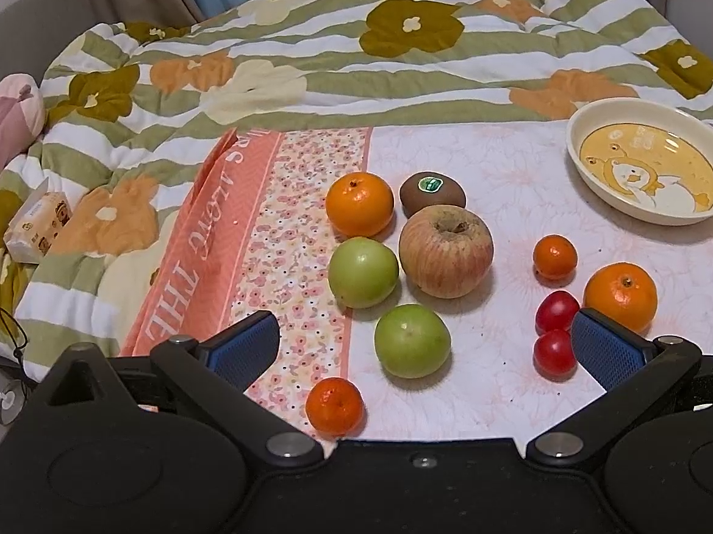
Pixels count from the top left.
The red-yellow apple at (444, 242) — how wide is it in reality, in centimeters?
Probably around 7.0cm.
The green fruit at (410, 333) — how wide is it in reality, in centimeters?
Probably around 5.0cm.
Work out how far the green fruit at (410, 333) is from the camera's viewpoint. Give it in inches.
I'd estimate 11.5in.
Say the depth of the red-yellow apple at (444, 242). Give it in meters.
Its depth is about 0.323m.
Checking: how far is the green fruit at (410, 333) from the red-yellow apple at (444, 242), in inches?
Around 2.7in, point to point.
